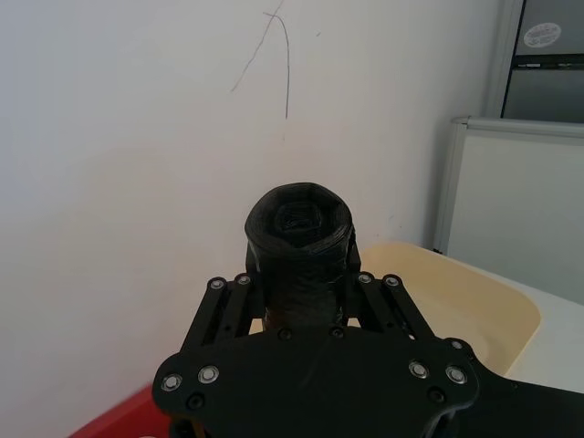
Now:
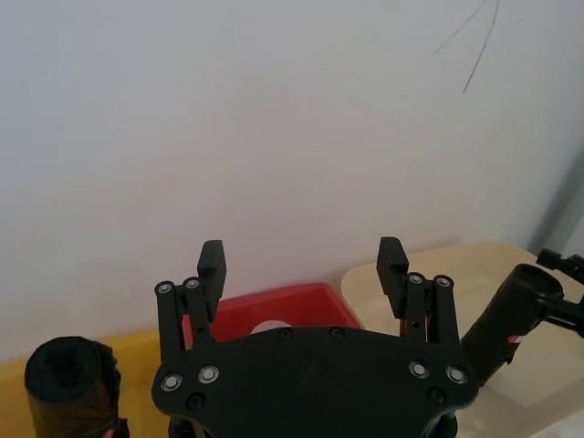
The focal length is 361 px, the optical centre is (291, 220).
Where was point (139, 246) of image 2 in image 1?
out of view
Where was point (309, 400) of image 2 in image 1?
on the gripper
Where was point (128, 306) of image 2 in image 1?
out of view
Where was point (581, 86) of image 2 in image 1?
[407, 74]
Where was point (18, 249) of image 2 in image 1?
out of view
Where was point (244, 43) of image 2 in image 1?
out of view
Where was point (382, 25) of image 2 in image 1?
[146, 74]
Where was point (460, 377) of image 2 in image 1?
on the gripper
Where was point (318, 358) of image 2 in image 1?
on the gripper
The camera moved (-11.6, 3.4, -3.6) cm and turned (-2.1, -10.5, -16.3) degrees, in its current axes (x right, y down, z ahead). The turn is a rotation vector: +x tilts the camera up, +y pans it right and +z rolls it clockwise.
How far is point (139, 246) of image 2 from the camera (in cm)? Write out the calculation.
In image 1: out of view, so can't triangulate
Estimated depth ≈ 31.2 cm
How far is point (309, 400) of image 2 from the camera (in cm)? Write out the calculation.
In image 1: it moves with the camera, so can't triangulate
Estimated depth ≈ 9.2 cm
